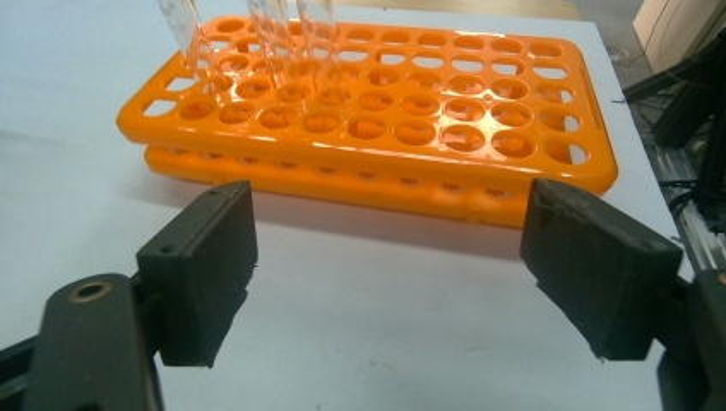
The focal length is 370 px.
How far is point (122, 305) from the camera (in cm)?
6.2
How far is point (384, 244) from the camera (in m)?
0.192
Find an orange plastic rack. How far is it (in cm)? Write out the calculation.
Location: (464, 119)
Endpoints: (132, 99), (606, 138)
Size in pixels = √((606 - 132)² + (138 - 99)²) = 476 px
Actual size ≈ 23.7 cm
Distance = focal length × actual size / size in pixels = 370 × 23.7 / 476 = 18.4 cm
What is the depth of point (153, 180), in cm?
22.6
